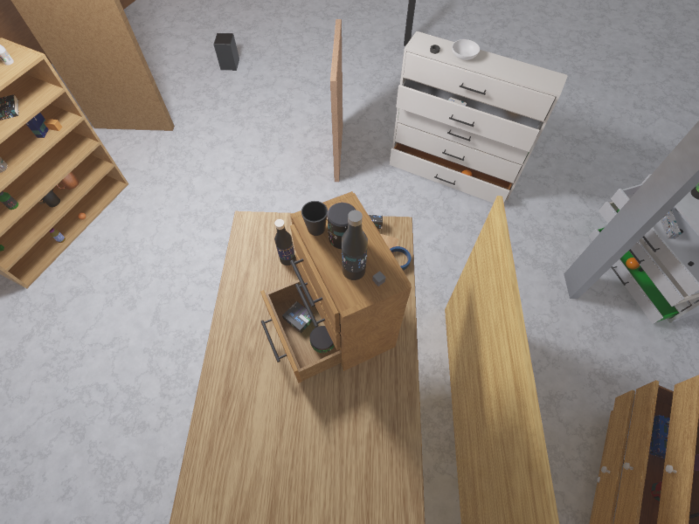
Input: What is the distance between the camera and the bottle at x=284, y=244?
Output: 5.0 ft
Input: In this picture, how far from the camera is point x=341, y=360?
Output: 4.6 ft
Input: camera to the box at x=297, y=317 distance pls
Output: 4.8 ft
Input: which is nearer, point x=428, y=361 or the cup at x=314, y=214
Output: The cup at x=314, y=214
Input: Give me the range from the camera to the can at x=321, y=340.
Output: 4.7 ft
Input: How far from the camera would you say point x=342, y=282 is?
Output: 3.6 ft
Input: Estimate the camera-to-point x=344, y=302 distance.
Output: 3.5 ft
